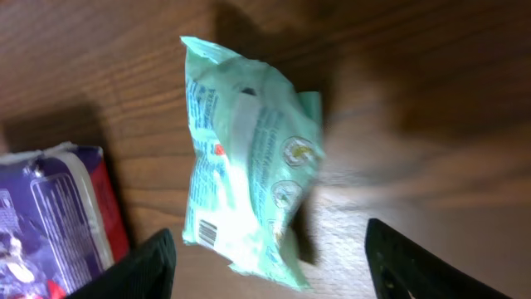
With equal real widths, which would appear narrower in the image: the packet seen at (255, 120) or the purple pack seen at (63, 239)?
the purple pack

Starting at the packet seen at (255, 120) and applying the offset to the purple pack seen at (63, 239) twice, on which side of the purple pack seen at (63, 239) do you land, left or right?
left

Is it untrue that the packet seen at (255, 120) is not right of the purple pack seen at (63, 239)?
yes

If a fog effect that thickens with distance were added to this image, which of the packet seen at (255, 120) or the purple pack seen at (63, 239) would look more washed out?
the purple pack

